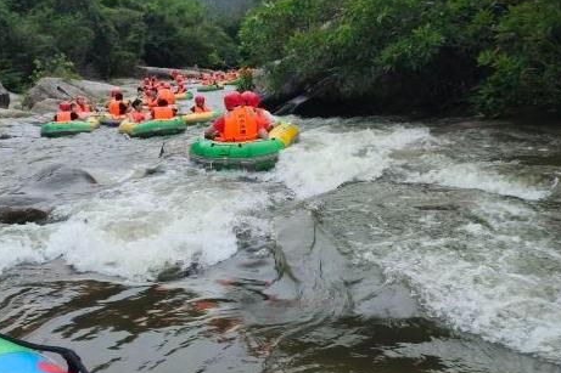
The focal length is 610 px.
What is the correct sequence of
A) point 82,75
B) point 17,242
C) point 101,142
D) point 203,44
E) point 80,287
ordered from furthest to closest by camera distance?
point 203,44 → point 82,75 → point 101,142 → point 17,242 → point 80,287

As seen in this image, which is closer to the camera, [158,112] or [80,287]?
[80,287]

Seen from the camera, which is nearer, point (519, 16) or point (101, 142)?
point (519, 16)

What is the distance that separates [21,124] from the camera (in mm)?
15383

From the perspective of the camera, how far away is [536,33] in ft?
27.2

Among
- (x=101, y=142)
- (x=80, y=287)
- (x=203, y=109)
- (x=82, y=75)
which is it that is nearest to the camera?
(x=80, y=287)

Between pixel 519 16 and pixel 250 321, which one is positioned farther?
pixel 519 16

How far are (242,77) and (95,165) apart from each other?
24.3 feet

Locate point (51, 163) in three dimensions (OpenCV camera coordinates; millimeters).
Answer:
(-3871, -391, 10215)

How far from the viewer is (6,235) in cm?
560

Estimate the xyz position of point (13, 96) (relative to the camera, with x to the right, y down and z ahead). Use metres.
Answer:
(-10.20, -3.45, 23.01)

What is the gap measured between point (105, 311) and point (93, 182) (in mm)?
4328

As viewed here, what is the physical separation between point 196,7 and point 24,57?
31497 millimetres

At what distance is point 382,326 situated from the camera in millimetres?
3594

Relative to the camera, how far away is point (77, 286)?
4494 millimetres

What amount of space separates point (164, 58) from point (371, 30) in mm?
37173

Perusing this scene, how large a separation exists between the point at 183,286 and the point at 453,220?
7.79ft

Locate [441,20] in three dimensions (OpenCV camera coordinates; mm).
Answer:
(2871, -2983, 10965)

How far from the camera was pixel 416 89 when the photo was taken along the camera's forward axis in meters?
13.2

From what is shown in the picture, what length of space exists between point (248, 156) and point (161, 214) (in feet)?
8.36

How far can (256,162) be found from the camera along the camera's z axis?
849cm

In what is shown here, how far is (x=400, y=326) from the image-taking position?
11.7ft

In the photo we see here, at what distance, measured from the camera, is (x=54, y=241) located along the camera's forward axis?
17.8 feet
